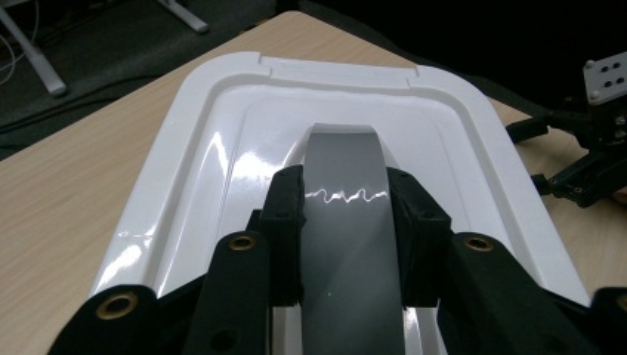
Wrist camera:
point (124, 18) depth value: 1875 millimeters
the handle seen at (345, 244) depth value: 90 millimeters
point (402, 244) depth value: 84 millimeters
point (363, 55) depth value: 499 millimeters
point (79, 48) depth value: 1695 millimeters
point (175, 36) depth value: 1753 millimeters
